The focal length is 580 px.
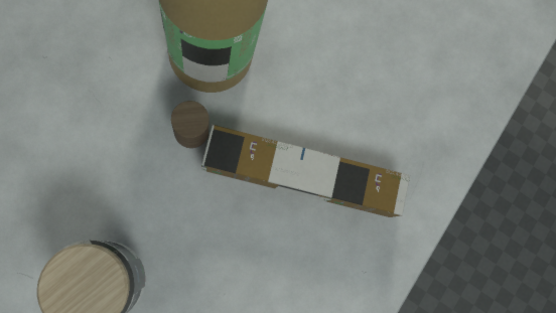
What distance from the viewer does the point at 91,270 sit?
442 millimetres

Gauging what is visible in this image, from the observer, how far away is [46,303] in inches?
17.09

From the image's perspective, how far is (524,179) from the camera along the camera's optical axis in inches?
53.29

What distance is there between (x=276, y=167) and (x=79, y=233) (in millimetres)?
203

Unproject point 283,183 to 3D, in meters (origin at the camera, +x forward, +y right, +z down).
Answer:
(0.551, 0.005, 0.026)

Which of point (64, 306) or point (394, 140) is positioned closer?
point (64, 306)

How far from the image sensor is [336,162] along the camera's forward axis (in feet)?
1.841

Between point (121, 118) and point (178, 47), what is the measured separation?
128 mm

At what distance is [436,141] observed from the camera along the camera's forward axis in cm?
62.1

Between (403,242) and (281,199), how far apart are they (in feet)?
0.440

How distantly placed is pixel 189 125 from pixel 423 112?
0.257 metres

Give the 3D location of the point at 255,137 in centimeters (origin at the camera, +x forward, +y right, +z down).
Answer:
(55.4, -2.2, -1.8)

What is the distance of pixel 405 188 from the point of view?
1.857 ft

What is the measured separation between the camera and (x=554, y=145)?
137.7 centimetres

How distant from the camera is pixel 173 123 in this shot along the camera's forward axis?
20.79 inches
